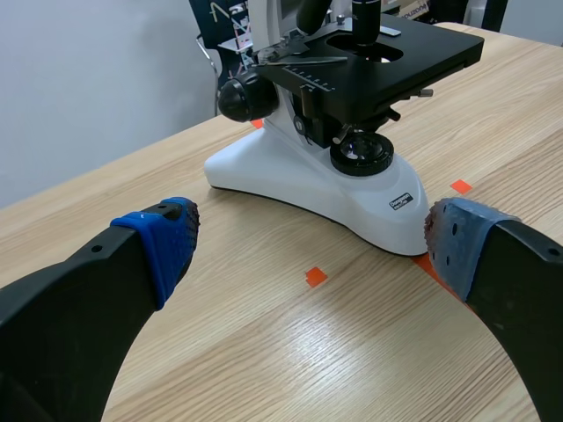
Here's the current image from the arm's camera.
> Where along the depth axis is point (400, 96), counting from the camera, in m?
0.243 m
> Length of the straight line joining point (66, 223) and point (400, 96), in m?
0.458 m
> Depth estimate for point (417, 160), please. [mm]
462 mm
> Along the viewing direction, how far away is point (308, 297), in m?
0.340 m
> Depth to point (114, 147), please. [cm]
141.4 cm
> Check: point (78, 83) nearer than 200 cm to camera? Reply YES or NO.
YES
